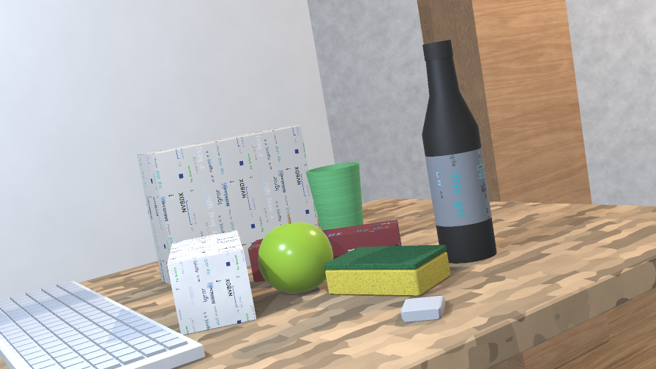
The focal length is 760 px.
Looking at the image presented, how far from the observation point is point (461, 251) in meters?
0.797

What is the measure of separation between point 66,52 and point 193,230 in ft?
1.453

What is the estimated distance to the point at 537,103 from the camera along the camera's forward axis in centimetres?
230.8

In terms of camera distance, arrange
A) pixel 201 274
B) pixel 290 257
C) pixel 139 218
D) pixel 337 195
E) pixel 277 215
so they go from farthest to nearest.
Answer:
pixel 139 218
pixel 277 215
pixel 337 195
pixel 290 257
pixel 201 274

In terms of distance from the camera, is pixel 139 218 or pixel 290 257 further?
pixel 139 218

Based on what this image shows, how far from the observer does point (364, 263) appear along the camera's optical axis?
28.85 inches

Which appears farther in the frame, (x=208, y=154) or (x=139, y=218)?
(x=139, y=218)

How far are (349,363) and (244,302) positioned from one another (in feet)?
0.592

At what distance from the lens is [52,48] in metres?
1.171

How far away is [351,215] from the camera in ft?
3.011

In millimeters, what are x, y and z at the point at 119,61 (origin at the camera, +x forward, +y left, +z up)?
(1231, 336, 198)

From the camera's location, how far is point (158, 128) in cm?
126.8

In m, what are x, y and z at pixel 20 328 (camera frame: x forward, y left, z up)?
(0.787, 0.318, -0.149)

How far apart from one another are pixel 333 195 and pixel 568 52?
1.712m

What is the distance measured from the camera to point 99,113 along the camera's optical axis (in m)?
1.213

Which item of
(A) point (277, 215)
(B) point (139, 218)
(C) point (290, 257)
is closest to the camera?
(C) point (290, 257)

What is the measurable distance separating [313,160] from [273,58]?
0.205 metres

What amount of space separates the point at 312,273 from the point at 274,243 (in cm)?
4.9

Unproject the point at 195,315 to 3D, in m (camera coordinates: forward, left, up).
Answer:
(0.710, 0.123, -0.122)

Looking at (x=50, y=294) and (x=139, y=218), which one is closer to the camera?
(x=50, y=294)

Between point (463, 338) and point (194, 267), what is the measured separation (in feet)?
0.866

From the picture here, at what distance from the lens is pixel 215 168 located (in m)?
0.935

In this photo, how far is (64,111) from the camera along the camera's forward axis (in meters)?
1.182
